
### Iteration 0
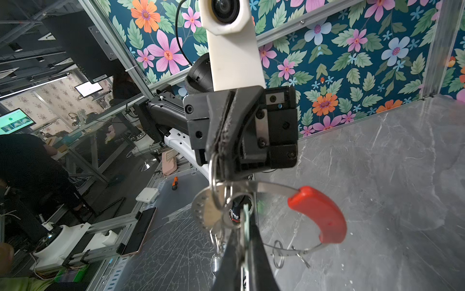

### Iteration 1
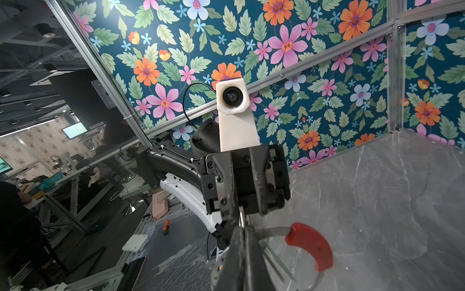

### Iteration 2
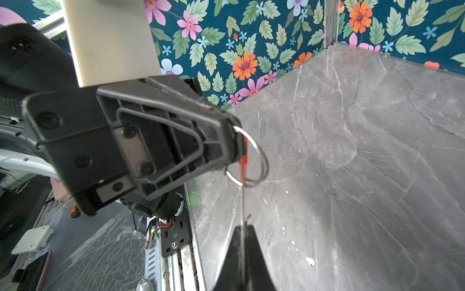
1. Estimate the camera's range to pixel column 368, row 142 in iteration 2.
Roughly 37 centimetres.
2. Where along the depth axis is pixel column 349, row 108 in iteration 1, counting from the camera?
Close to 72 centimetres.
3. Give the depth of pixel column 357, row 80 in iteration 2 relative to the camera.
Depth: 49 centimetres.
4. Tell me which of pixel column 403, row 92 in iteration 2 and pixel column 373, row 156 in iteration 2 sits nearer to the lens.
That would be pixel column 373, row 156 in iteration 2.
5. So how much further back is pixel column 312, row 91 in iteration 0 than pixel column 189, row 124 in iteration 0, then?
It's 50 centimetres farther away.
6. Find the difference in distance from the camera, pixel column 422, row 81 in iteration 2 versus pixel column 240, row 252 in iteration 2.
34 centimetres farther.
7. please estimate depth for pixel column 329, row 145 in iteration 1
About 78 centimetres from the camera.
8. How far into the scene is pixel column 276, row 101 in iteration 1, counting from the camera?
I'd estimate 68 centimetres.
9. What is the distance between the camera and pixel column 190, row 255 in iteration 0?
Its depth is about 48 centimetres.
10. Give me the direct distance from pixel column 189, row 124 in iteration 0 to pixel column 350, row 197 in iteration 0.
Around 47 centimetres.
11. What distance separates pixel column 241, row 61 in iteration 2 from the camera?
Maybe 62 centimetres.
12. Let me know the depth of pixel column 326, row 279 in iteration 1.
Estimated at 38 centimetres.
